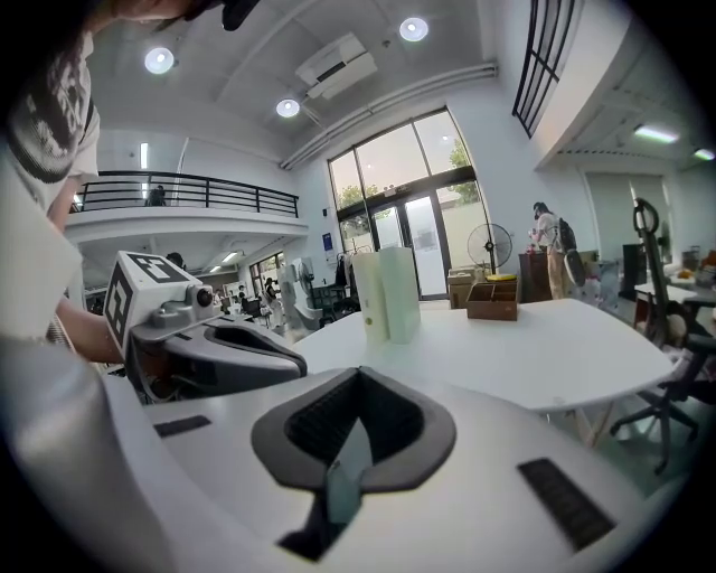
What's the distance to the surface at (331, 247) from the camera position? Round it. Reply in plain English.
The camera is 4.4 m from the surface at (331, 247).

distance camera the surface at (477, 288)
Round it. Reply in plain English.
Its depth is about 0.6 m.

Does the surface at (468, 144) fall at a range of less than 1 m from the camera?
nope

